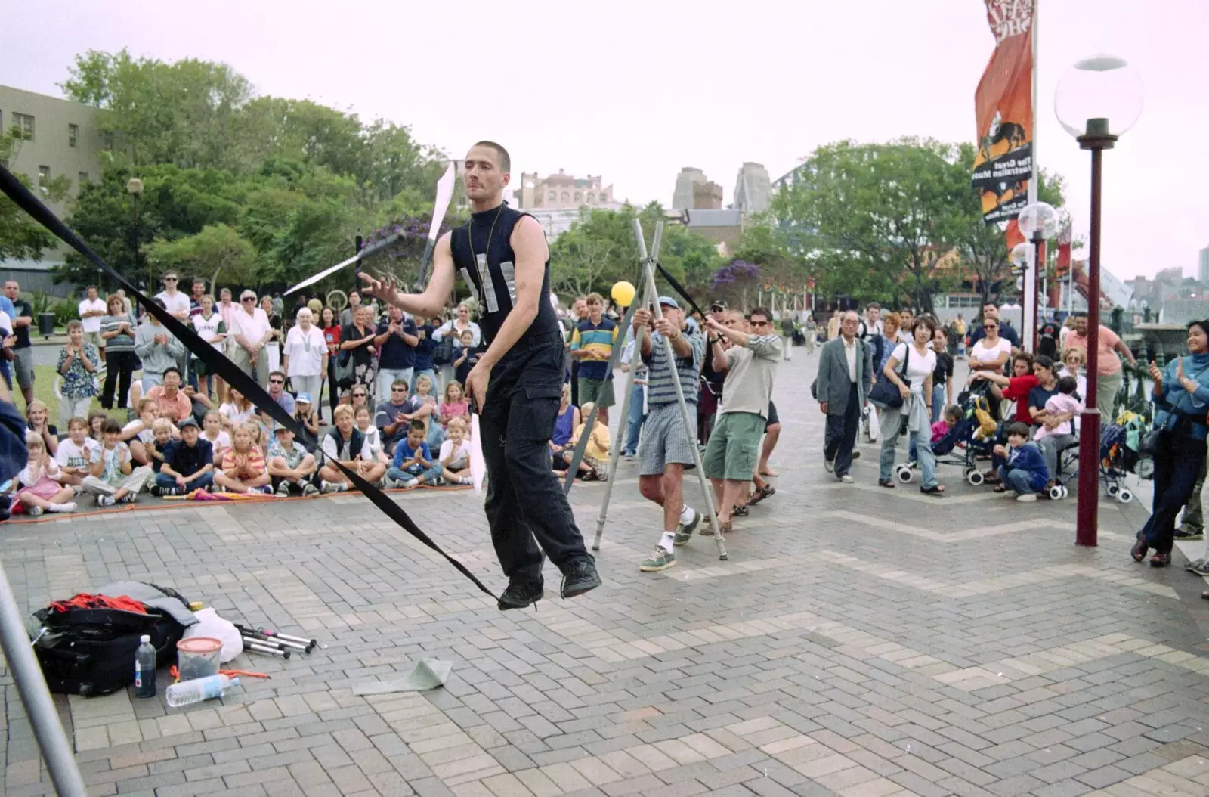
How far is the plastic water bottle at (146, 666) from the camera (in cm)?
499.6
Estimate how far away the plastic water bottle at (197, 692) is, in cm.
491.4
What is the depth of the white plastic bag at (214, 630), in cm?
545.3
